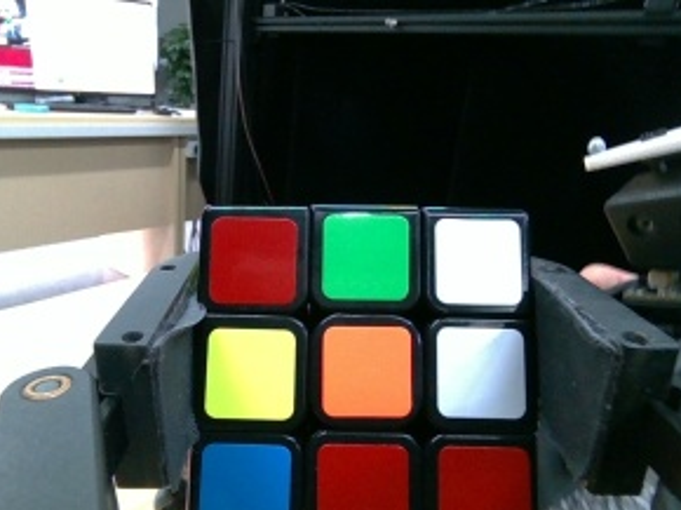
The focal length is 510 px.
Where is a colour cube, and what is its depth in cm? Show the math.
Location: (365, 393)
Edges: (196, 374), (537, 381)
Span in the image = √((537 - 196)² + (381 - 374)²) = 341 px
Real span ≈ 6.0 cm
Depth = focal length × real span / span in the image = 510 × 6.0 / 341 = 9.0 cm
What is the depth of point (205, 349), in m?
0.09
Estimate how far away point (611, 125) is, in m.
1.11
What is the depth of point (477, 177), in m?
1.33
